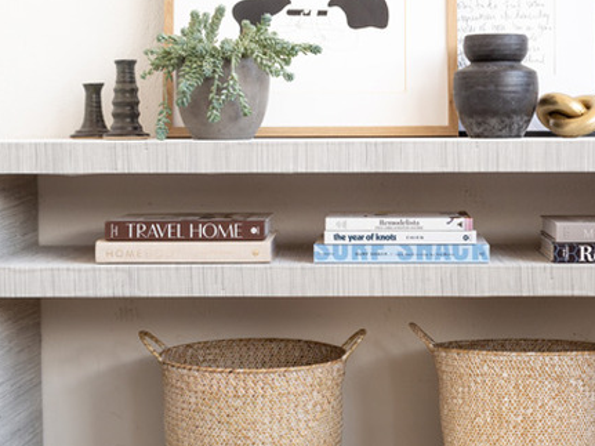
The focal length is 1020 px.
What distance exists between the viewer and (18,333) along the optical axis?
2328 millimetres

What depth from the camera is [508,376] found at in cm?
206

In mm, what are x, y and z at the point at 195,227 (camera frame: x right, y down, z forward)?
(-205, 8, 2073)

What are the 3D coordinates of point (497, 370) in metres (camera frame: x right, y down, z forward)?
(0.41, 0.30, 2.07)

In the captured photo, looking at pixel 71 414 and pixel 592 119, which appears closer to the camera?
pixel 592 119

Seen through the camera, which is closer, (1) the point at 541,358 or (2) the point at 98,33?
(1) the point at 541,358

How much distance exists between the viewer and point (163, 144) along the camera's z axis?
204 cm

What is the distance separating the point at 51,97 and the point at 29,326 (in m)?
0.54

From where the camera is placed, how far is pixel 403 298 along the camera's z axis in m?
2.42

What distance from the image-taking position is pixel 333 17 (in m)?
2.34

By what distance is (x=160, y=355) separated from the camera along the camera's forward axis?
7.39ft

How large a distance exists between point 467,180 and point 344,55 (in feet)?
1.35

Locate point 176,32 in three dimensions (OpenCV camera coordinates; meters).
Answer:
(-0.28, -0.43, 2.34)

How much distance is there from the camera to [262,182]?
2.43m

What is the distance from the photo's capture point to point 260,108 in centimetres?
214

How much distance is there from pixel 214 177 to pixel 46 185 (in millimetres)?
404

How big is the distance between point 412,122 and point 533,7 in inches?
15.2

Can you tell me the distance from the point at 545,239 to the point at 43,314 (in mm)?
1202

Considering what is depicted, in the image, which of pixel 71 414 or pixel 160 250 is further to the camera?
pixel 71 414

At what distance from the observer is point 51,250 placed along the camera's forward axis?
2.36 meters

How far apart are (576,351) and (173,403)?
861mm
